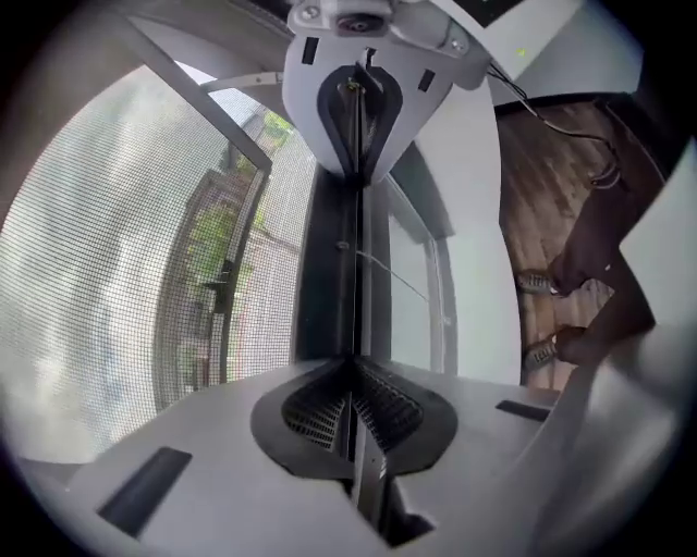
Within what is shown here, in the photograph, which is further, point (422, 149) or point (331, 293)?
point (422, 149)

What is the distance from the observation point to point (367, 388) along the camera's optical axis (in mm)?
84

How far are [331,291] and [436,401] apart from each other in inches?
3.61

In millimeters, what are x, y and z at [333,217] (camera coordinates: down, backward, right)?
(-50, -131, -11)

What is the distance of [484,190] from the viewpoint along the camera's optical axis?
0.446 m

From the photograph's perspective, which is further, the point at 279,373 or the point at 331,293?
the point at 331,293

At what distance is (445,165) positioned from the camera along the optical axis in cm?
40.9

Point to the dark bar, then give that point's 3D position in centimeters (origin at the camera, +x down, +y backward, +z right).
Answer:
(327,261), at (-1.2, -12.2, -1.5)

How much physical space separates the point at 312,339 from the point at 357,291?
0.049 metres

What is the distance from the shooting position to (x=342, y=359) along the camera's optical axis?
10.2 centimetres

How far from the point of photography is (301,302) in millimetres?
109

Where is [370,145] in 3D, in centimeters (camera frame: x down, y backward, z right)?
(-10.2, -10.5, 1.8)

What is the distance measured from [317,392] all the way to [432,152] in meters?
0.588

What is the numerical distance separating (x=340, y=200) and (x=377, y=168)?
42mm

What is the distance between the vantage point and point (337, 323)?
11.7 centimetres

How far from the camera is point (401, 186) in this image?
0.527 metres

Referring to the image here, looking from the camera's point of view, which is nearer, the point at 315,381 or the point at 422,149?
the point at 315,381

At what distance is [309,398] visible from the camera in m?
0.068

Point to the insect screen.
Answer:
[120, 271]
